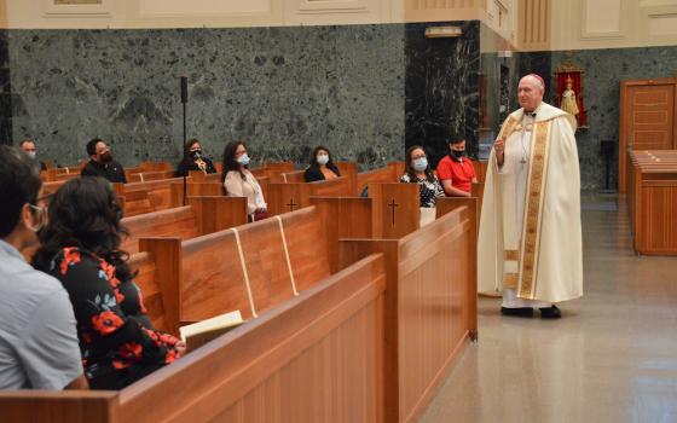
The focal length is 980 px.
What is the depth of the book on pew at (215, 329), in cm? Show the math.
Opposite edges: (182, 341), (240, 311)
Physical span parallel to the image plane ≈ 21.7 cm
Span in pixels = √((240 - 182)² + (341 - 311)²) = 65 px
Distance from the camera = focal length · physical span / span in pixels = 980 · 21.7 / 65 = 327.2 cm
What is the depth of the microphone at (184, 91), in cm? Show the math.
Opposite edges: (184, 76), (184, 104)
Physical span parallel to the image plane ≈ 29.8 cm
Span in pixels = 104 - 76 = 28 px
Distance from the camera = focal length · physical span / span in pixels = 980 · 29.8 / 28 = 1043.0 cm
